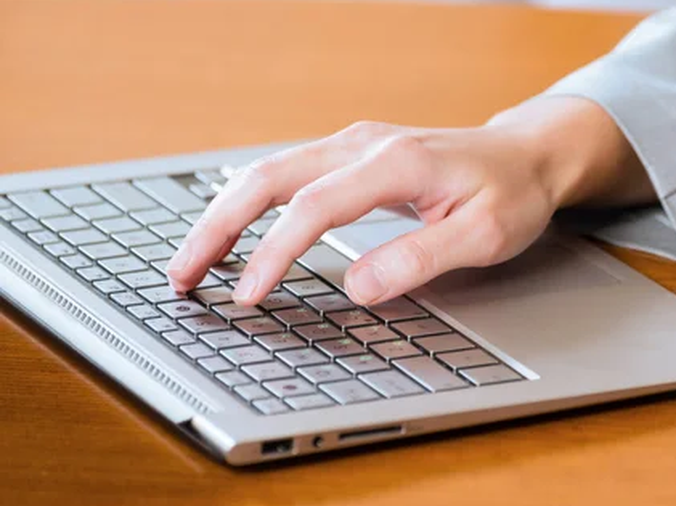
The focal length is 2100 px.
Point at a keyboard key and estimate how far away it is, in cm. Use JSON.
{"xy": [431, 373], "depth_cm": 64.2}
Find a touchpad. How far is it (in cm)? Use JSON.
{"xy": [500, 278], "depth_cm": 73.6}
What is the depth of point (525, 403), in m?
0.634
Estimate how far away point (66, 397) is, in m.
0.646
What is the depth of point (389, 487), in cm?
60.5
